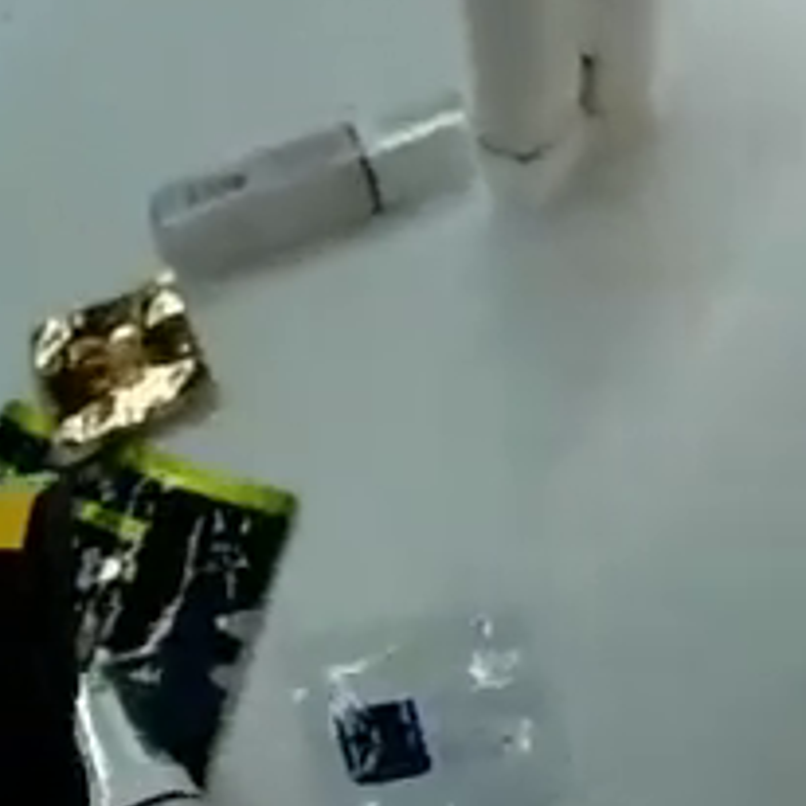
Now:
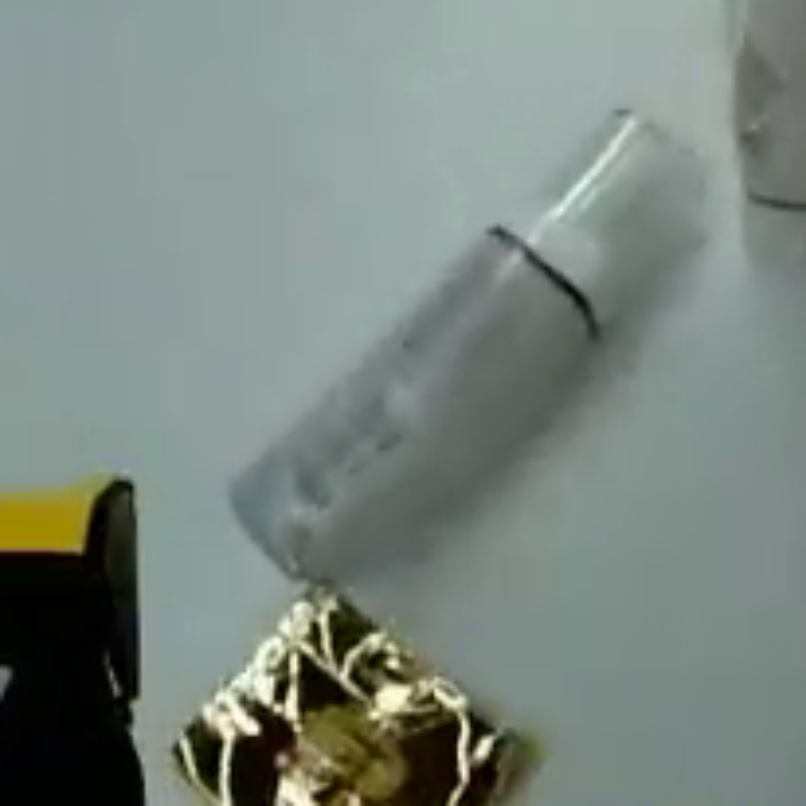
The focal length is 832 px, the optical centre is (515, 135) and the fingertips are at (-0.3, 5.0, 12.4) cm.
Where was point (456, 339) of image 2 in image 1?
[301, 171]
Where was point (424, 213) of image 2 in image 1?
[326, 103]
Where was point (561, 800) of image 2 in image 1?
[213, 438]
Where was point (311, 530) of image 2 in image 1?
[171, 229]
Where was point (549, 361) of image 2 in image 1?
[345, 210]
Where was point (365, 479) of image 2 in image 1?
[213, 207]
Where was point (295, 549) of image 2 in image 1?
[163, 240]
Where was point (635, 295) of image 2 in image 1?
[415, 196]
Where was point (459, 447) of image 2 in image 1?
[272, 220]
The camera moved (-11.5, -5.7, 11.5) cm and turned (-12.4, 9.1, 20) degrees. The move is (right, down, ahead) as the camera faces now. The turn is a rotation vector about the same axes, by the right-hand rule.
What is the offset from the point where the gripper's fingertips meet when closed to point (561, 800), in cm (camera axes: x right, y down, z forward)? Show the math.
Match in image 1: (213, 438)
Lens distortion: too large to triangulate
Depth by eye ≈ 13.1 cm
Right of the camera ≈ 0.9 cm
Down from the camera ≈ 13.8 cm
From the fingertips = (right, down, depth) − fingertips = (0.9, 13.8, 13.1) − (-0.3, 5.0, 12.4) = (1.2, 8.8, 0.7) cm
Between the fingers? no
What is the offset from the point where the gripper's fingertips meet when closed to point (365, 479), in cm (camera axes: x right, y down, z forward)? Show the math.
Match in image 1: (213, 207)
Lens distortion: significant, but it mostly cancels in the depth
Corrected for the turn = (213, 207) rotated by (12.4, -9.1, -20) degrees = (74, 158)
Parallax in y = 158 − 479 = -321 px
Pixels from centre = 158 − 135 = 23 px
Depth = (focal length × move down − pixels from centre × move ahead) / parallax = (832 × (-5.7) − 23 × 11.5) / (-321) = (-4742.4 − 264.5) / (-321) = -5006.9 / (-321) = 15.6 cm
Right of the camera ≈ -3.0 cm
Down from the camera ≈ 7.0 cm
From the fingertips = (right, down, depth) − fingertips = (-3.0, 7.0, 15.6) − (-0.3, 5.0, 12.4) = (-2.7, 2.0, 3.2) cm
Between the fingers? no
